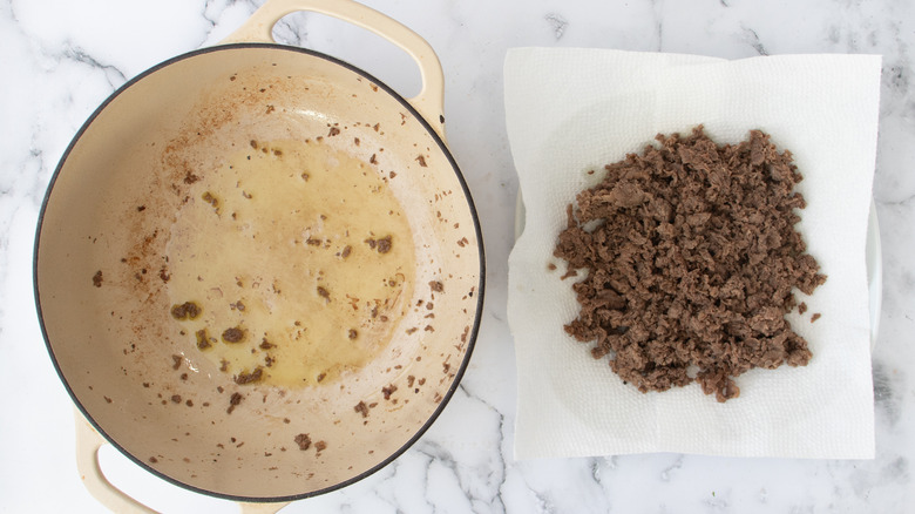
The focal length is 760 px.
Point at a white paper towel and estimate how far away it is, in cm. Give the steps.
Pixel: (832, 224)
Edges: (677, 55), (712, 453)
Apparent span = √((712 - 677)² + (453 - 55)²) = 400 px
Physical span ≈ 27.9 cm
Distance = focal length · physical span / apparent span = 760 · 27.9 / 400 = 53.0 cm
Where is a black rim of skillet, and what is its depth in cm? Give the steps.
Pixel: (479, 286)
Edges: (127, 82), (401, 452)
Apparent span = √((401 - 127)² + (452 - 82)²) = 460 px
Physical span ≈ 29.4 cm
Distance = focal length · physical span / apparent span = 760 · 29.4 / 460 = 48.6 cm
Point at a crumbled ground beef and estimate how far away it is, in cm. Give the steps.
Pixel: (690, 263)
Edges: (652, 390), (751, 132)
Apparent span = √((751 - 652)² + (390 - 132)²) = 276 px
Physical span ≈ 18.9 cm
Distance = focal length · physical span / apparent span = 760 · 18.9 / 276 = 52.0 cm
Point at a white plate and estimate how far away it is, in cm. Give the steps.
Pixel: (871, 262)
Edges: (515, 212), (881, 276)
Apparent span = √((881 - 515)² + (276 - 212)²) = 372 px
Physical span ≈ 25.8 cm
Distance = focal length · physical span / apparent span = 760 · 25.8 / 372 = 52.7 cm
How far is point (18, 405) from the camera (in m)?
0.586
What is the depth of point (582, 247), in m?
0.524
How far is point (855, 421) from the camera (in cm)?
52.9
